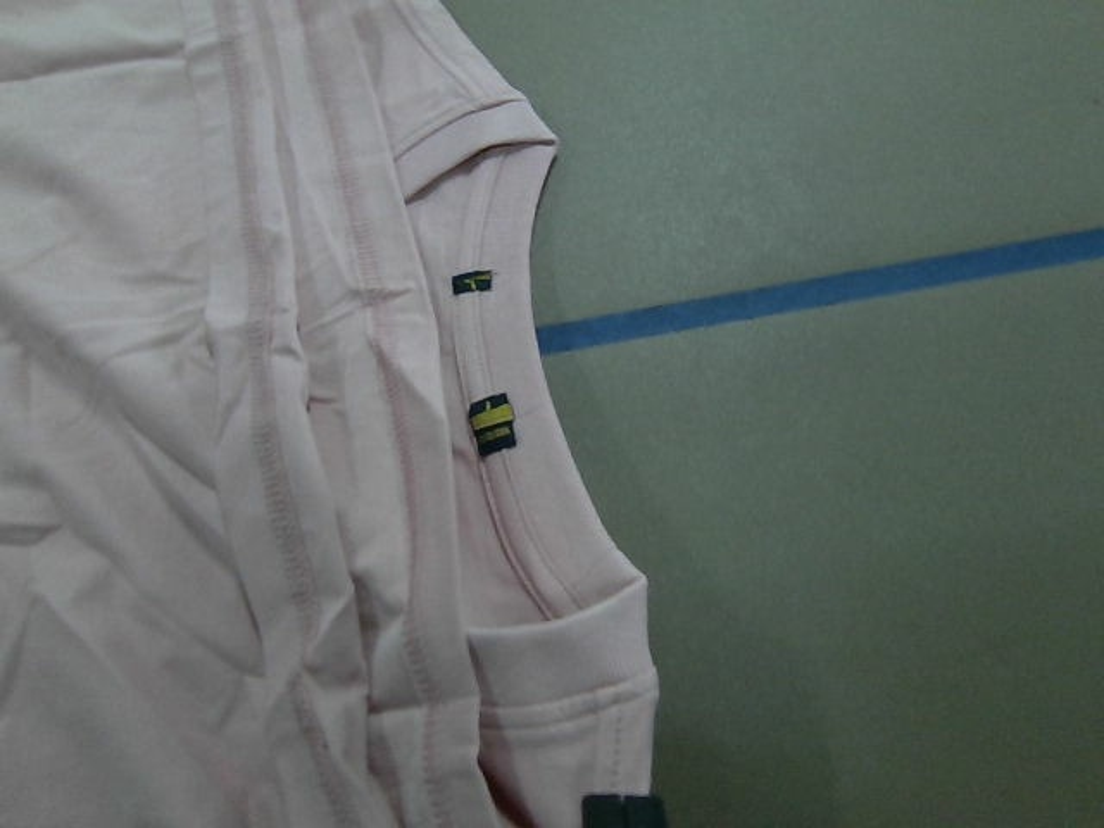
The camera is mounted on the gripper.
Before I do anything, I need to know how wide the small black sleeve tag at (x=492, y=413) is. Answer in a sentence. That'd be about 1.2 centimetres.
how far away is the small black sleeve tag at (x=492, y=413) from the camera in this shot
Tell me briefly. Maybe 22.8 centimetres.
